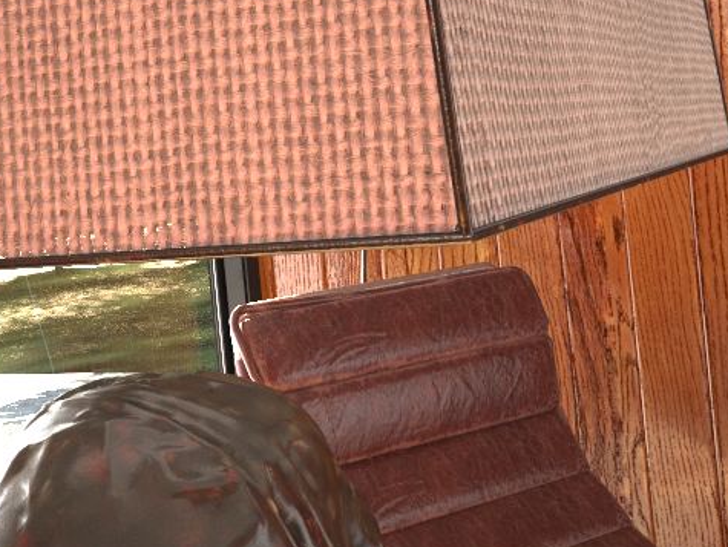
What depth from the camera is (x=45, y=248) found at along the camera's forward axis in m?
0.27

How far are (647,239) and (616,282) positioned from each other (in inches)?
3.8

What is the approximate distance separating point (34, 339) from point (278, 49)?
2005 millimetres

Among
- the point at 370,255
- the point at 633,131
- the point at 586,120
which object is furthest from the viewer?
the point at 370,255

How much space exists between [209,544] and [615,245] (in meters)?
2.18

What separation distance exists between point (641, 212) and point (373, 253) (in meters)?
0.52

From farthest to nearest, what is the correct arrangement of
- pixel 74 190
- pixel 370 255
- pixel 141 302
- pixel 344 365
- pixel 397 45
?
pixel 370 255, pixel 141 302, pixel 344 365, pixel 74 190, pixel 397 45

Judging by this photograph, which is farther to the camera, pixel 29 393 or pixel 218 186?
pixel 29 393

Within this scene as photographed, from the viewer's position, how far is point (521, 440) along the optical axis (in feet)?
7.10

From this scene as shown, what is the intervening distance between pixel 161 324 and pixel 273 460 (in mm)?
2177

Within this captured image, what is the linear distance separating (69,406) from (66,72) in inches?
6.6

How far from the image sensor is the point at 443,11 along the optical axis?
239 mm

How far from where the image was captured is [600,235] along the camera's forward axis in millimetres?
2500

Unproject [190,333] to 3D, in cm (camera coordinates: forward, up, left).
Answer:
(264, -12, 34)

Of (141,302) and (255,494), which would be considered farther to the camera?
(141,302)

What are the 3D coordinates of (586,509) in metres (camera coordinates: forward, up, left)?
(2.13, -0.35, -0.33)

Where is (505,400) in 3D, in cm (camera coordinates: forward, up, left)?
(216, -19, -22)

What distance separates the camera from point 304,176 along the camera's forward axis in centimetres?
25

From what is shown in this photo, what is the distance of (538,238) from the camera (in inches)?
100

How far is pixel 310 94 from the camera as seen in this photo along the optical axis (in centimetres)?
24

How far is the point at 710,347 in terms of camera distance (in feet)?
8.05

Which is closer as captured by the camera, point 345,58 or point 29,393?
point 345,58

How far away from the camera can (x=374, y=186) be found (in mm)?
240
